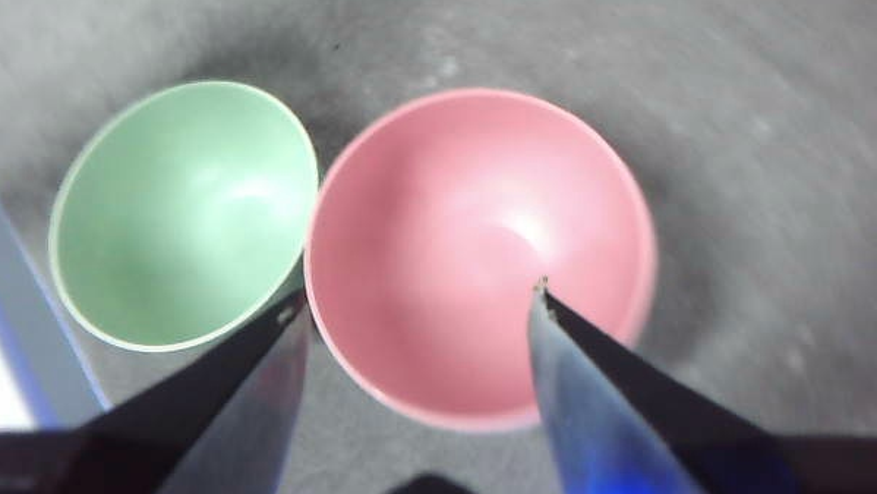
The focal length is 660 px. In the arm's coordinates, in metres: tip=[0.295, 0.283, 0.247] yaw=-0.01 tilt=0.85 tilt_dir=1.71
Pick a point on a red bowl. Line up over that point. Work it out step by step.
Red bowl: at (478, 248)
Spot straight below the gripper: (477, 409)
Gap right in the picture ≈ -0.001 m
Gap up in the picture ≈ 0.093 m
Picture right, in the arm's axes = (cos(yaw), sin(yaw)) = (cos(-0.01), sin(-0.01)) = (1.000, -0.010)
Picture up, in the arm's axes = (-sin(yaw), cos(yaw)) = (0.010, 1.000)
Move = gap right · picture right + gap up · picture up = -0.001 · (1.000, -0.010) + 0.093 · (0.010, 1.000) = (0.000, 0.093) m
Goal = tip + move = (0.295, 0.283) + (0.000, 0.093) = (0.295, 0.376) m
Distance to move = √(0.000² + 0.093²) = 0.093 m
Lined up before moving (within 0.02 m)? 0.093 ≥ 0.02, so no
